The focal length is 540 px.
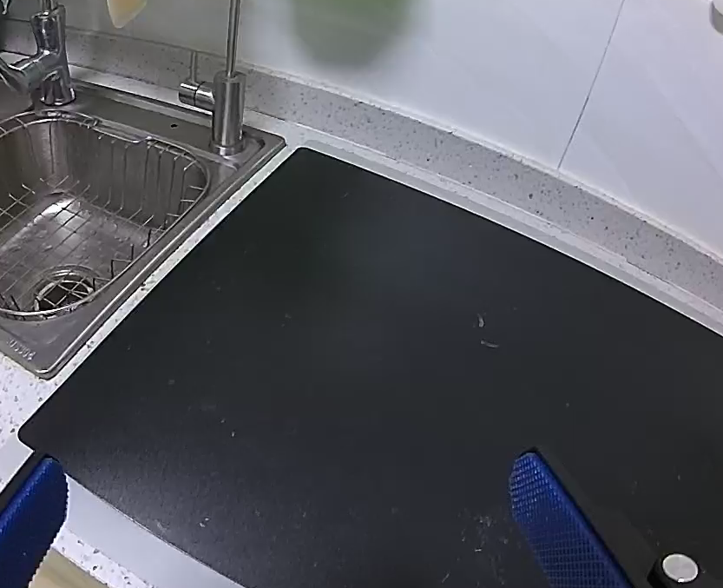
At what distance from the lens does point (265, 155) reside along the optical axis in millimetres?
584

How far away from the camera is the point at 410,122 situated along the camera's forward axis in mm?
602

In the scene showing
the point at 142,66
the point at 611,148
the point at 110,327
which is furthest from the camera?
the point at 142,66

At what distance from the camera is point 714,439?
1.422ft

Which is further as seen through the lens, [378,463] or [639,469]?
[639,469]

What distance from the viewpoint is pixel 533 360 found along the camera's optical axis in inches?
17.77

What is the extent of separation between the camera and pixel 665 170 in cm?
52.7

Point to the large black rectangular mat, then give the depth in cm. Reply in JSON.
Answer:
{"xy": [397, 386], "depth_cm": 40.1}

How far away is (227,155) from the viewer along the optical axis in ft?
1.910

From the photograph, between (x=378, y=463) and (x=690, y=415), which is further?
(x=690, y=415)

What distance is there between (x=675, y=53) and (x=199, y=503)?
0.590 metres

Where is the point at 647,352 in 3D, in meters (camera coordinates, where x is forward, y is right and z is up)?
(0.496, 0.299, -0.057)

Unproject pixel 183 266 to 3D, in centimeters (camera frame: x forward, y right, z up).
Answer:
(44.0, -15.2, 2.4)

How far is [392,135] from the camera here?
24.42 inches

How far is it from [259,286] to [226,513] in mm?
200

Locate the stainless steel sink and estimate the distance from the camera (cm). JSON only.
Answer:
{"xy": [23, 213], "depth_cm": 61.7}

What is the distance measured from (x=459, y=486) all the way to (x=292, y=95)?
0.494 m

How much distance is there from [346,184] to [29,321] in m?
0.354

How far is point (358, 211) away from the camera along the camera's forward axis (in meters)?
0.547
